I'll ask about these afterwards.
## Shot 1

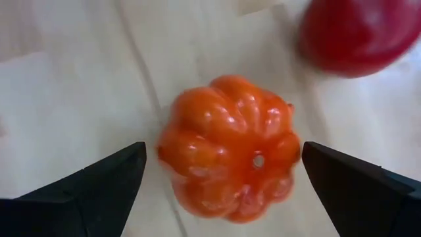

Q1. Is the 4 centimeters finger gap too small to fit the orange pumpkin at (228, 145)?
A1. yes

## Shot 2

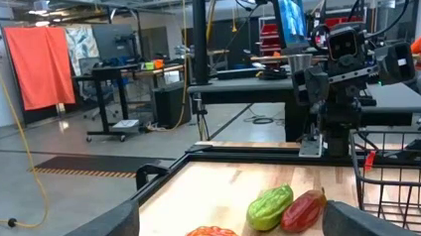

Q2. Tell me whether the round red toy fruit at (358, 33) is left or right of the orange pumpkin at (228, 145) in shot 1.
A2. right

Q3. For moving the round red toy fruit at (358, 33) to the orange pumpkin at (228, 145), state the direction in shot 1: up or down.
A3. down

